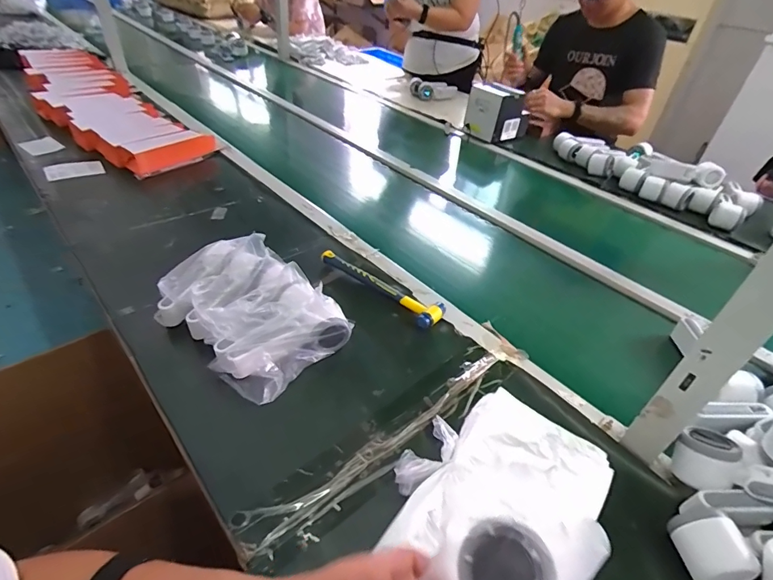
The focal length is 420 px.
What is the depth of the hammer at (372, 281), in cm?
72.1
